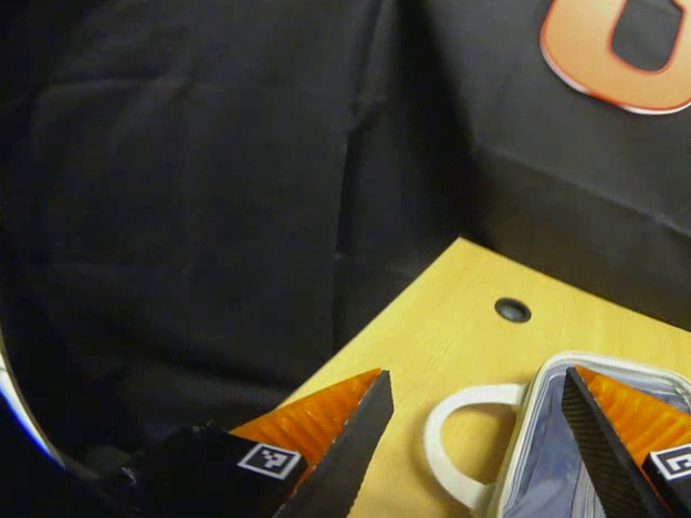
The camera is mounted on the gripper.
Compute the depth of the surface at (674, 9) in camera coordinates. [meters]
roughly 0.187 meters

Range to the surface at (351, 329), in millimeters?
roughly 665 millimeters

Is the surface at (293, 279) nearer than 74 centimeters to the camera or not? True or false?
true

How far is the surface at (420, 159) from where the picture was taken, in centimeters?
roughly 50.5 centimeters

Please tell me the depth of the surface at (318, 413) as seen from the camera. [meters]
roughly 0.114 meters

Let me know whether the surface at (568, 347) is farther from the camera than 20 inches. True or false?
false

